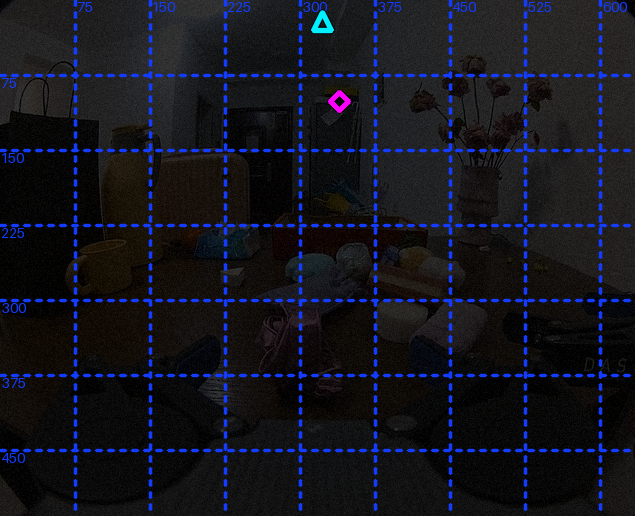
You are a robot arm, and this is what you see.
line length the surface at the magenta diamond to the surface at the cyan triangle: 39.2 in
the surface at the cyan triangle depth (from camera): 94.2 in
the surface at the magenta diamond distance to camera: 118.0 in
